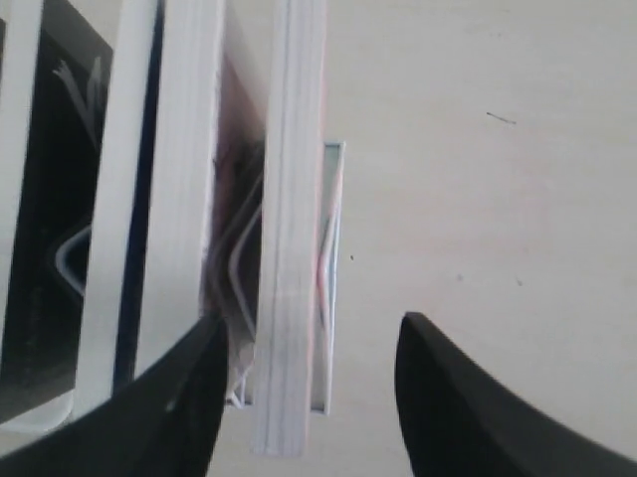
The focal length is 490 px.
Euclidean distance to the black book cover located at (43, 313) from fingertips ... 11.1 cm
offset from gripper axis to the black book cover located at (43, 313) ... left: 9.5 cm, down: 2.1 cm
